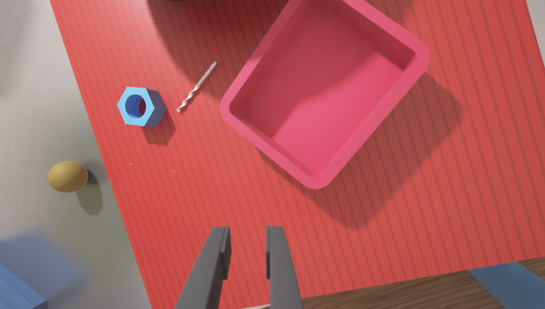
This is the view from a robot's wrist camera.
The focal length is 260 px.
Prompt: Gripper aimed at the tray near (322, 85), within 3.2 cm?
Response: no

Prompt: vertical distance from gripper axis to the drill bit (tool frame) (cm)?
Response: 4.8 up

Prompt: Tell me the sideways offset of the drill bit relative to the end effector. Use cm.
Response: 5.0 to the left

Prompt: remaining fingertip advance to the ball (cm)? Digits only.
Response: 11.4

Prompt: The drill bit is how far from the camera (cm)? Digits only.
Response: 22.5

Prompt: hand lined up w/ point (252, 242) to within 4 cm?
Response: no

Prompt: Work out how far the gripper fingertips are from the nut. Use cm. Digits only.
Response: 18.1

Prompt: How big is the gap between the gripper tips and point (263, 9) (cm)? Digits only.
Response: 18.0

